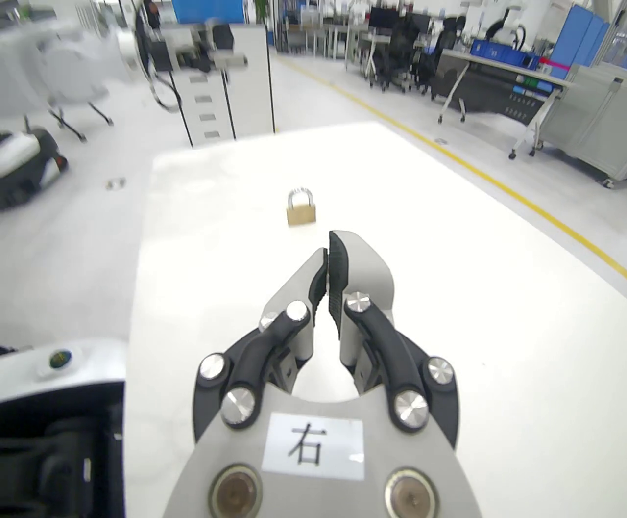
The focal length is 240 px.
Query: Tell me: the padlock at (300, 209) or the spot at pixel (561, 208), which is nearer the camera?
A: the spot at pixel (561, 208) B: the padlock at (300, 209)
Result: B
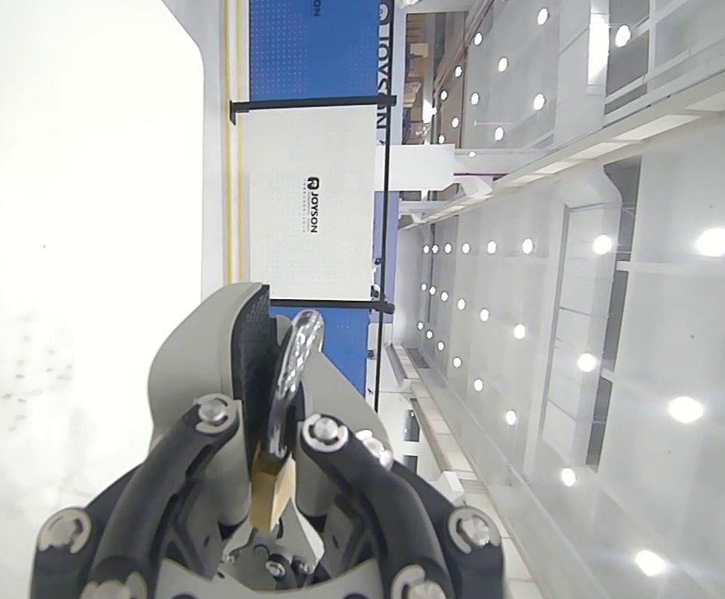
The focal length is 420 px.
Query: Tell me: the spot at pixel (206, 24) or the spot at pixel (691, 558), which is nearer the camera?
A: the spot at pixel (691, 558) B: the spot at pixel (206, 24)
Result: B
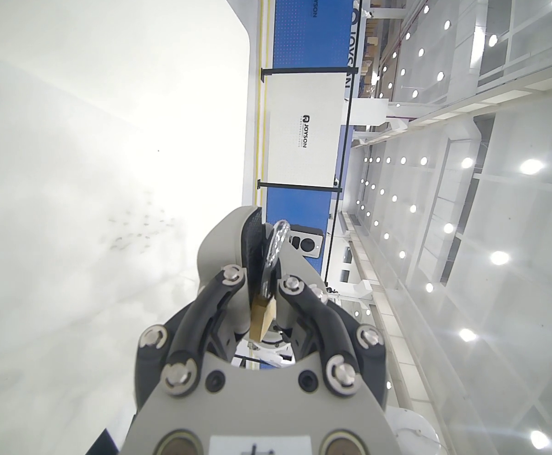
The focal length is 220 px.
Query: Tell me: the spot at pixel (446, 391) or the spot at pixel (70, 305), which is nearer the camera?
A: the spot at pixel (446, 391) B: the spot at pixel (70, 305)
Result: B
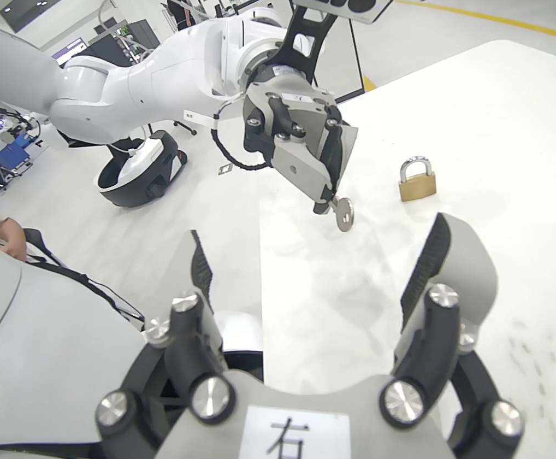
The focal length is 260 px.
Query: Tell me: the brass padlock at (417, 181) or the spot at pixel (450, 35), which is nearer the camera?
A: the brass padlock at (417, 181) B: the spot at pixel (450, 35)
Result: A
